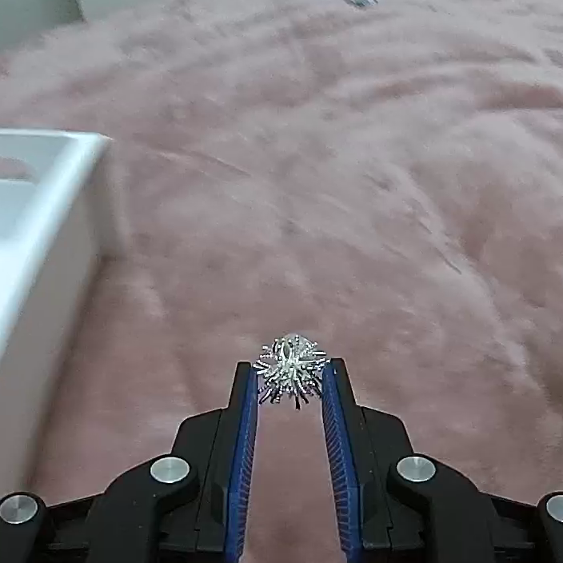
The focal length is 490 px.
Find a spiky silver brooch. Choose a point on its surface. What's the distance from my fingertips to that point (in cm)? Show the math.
Where the fingertips would meet: at (280, 382), depth: about 13.1 cm
Spiky silver brooch: at (291, 373), depth: about 12.9 cm
Forward = object depth - fingertip depth = 12.9 - 13.1 = -0.2 cm
Right of the fingertips: about 0.3 cm
Down from the fingertips: about -0.3 cm
Distance = sqrt(forward^2 + right^2 + down^2) = sqrt((-0.2)^2 + 0.3^2 + (-0.3)^2) = 0.5 cm
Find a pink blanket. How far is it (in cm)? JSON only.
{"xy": [437, 184], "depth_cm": 36.0}
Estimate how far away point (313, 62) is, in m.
0.487
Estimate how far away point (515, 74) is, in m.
0.456
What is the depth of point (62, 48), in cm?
58.2
